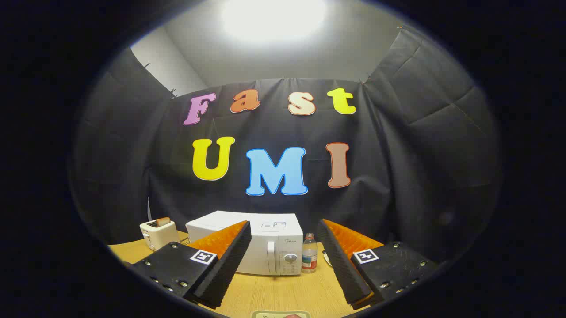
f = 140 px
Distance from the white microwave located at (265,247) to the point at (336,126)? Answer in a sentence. A string stretched from the point at (336,126) to the white microwave located at (265,247) would measure 0.824 m.
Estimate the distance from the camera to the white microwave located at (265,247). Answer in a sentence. The estimated depth of the white microwave located at (265,247) from the camera is 0.365 m.
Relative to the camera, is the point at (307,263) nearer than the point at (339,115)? Yes
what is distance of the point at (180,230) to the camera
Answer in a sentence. From the lens, the point at (180,230) is about 0.695 m away.
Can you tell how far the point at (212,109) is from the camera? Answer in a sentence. The distance from the camera to the point at (212,109) comes out to 0.923 m.
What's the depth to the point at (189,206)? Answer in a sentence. From where the picture was taken, the point at (189,206) is about 0.753 m away.
